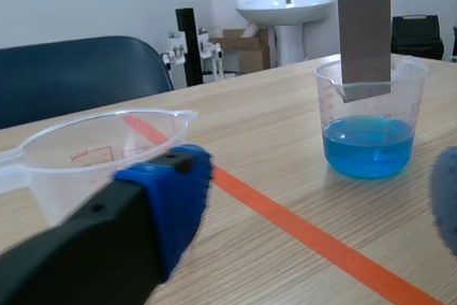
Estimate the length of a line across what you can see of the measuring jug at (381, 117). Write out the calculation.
Real span ≈ 7.9 cm
Opposite edges: (321, 122), (417, 115)
Apparent span = √((417 - 321)² + (122 - 115)²) = 96 px
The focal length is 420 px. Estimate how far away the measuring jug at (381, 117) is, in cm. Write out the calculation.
Depth = focal length · real span / apparent span = 420 · 7.9 / 96 = 34.6 cm
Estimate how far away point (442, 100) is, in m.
0.560
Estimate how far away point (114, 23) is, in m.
2.288
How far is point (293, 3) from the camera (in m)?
2.471
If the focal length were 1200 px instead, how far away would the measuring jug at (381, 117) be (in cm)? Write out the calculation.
Depth = focal length · real span / apparent span = 1200 · 7.9 / 96 = 98.8 cm
